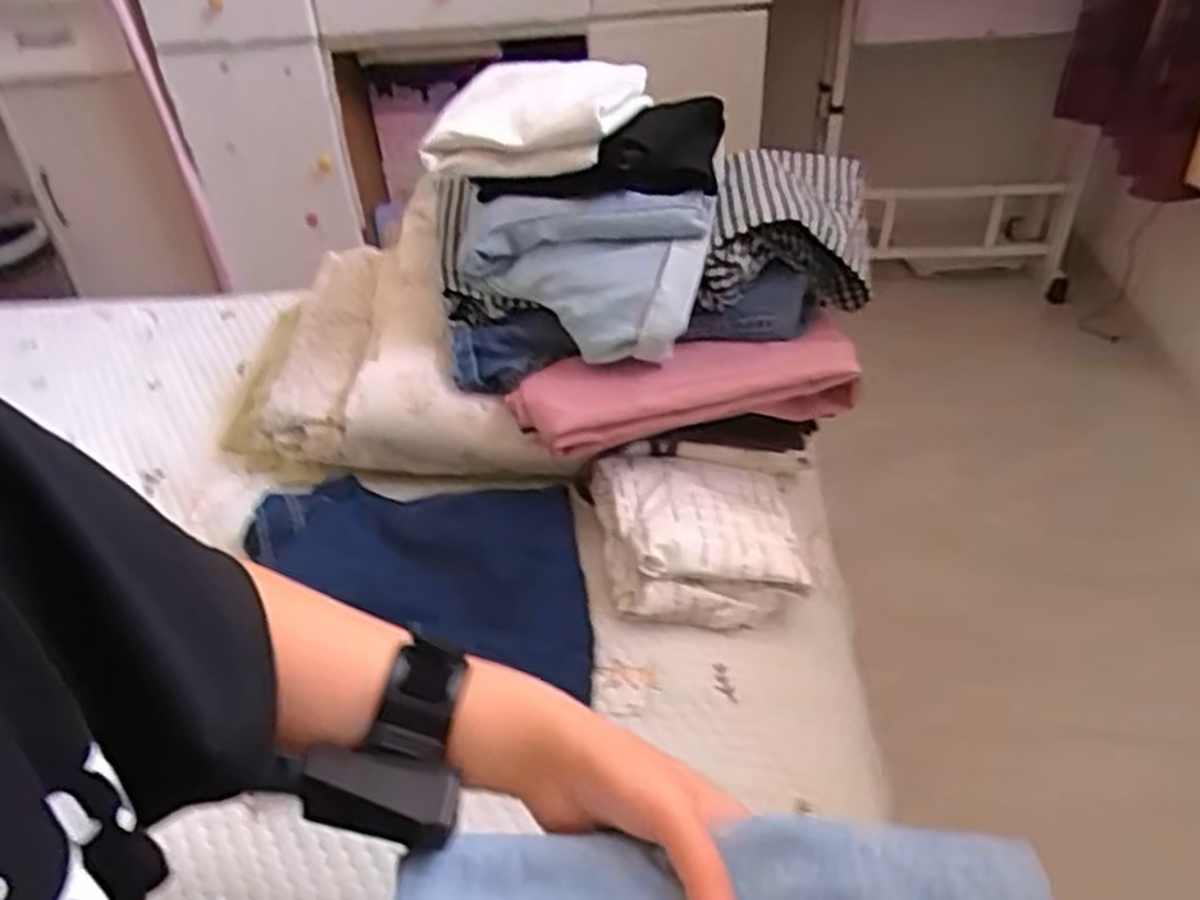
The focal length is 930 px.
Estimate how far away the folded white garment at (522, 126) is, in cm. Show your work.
Endpoints: (444, 106), (651, 106)
Actual span: about 17.1 cm
Span in the image = 651 - 444 = 207 px
Distance from the camera = focal length * actual span / span in the image = 930 * 17.1 / 207 = 76.8 cm
